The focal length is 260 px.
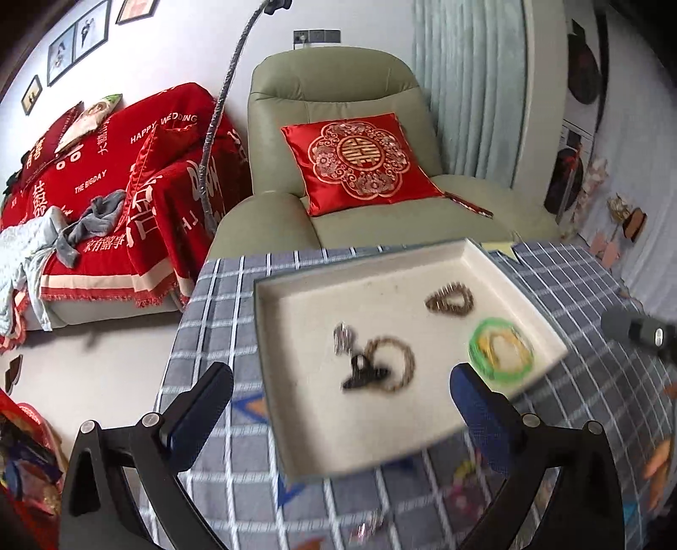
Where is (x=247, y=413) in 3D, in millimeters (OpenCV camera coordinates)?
(-81, 108, 198)

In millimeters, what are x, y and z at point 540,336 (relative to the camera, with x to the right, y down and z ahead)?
(227, 54, 232)

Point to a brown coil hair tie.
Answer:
[449, 299]

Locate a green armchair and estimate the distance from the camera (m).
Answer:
[331, 74], 0.749 m

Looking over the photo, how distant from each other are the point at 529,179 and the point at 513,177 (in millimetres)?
100

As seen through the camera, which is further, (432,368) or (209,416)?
(432,368)

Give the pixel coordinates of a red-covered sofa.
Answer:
[106,182]

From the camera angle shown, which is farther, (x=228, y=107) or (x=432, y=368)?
(x=228, y=107)

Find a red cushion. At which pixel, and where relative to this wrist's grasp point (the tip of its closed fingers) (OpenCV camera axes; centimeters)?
(360, 160), offset (5.6, -41.2, 57.2)

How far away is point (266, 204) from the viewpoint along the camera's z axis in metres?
0.639

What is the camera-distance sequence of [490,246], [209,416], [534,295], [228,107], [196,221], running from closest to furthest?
[209,416] → [534,295] → [490,246] → [196,221] → [228,107]

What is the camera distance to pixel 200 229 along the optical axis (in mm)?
634

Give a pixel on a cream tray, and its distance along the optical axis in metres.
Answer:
[495,273], 0.293 metres

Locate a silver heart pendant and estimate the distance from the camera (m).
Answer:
(344, 336), 0.252 m

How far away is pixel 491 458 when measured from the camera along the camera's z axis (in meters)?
0.062

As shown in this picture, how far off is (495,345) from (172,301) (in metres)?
0.946

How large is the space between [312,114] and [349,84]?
0.204m

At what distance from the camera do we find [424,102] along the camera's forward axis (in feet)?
2.909

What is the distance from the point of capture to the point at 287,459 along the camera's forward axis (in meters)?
0.153

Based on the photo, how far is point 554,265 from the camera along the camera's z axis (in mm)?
344

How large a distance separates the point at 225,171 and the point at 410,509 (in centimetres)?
122.7

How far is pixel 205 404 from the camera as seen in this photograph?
7.9 cm

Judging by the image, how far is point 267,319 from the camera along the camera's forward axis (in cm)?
27.1
